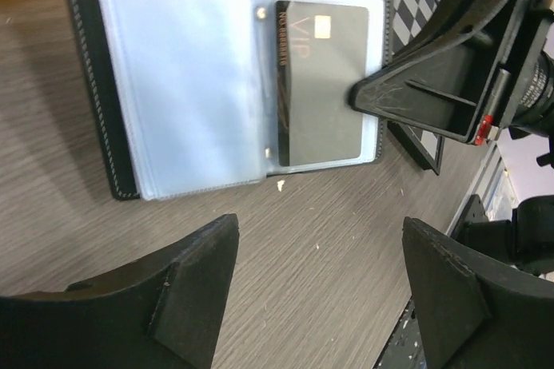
Would a gripper nudging the black cover at (114, 152) straight to the image's vertical midline push it left or right?
Answer:
Right
If the robot was trying to centre the black cover at (114, 152), did its aim overshoot to the left?
Answer:
No
